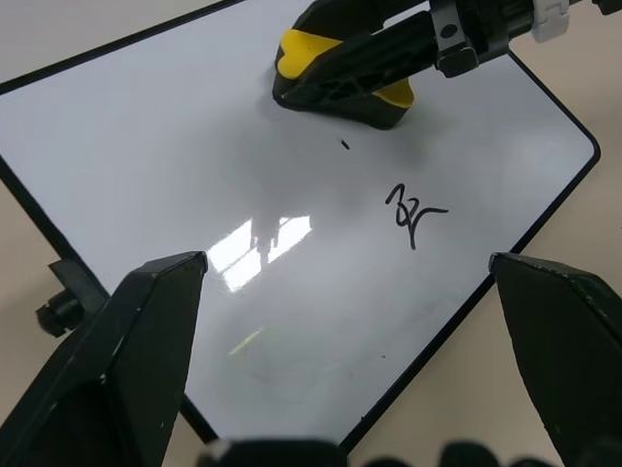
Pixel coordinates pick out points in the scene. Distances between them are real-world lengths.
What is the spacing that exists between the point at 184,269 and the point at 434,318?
5.18 inches

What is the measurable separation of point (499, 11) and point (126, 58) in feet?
0.496

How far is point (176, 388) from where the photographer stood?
8.2cm

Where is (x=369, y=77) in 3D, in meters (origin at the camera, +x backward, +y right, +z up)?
(-0.179, 0.024, 0.065)

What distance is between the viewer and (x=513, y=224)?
22.4 centimetres

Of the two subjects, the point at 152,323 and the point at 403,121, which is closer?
the point at 152,323

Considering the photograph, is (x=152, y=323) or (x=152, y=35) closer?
(x=152, y=323)

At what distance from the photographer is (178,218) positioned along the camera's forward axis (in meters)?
0.168

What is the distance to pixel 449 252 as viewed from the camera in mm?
204

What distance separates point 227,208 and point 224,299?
0.122 ft

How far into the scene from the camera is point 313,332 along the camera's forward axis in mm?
171

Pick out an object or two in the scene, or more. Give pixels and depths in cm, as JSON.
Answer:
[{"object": "yellow eraser", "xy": [306, 52], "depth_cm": 19.1}]

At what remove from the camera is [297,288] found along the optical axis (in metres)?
0.175

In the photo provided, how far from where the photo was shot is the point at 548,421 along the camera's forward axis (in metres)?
0.079

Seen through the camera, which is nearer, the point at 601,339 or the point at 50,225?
the point at 601,339

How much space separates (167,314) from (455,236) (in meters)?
0.163

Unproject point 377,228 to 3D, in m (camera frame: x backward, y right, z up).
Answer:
(-0.197, 0.030, 0.002)

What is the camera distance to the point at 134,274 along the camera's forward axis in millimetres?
78
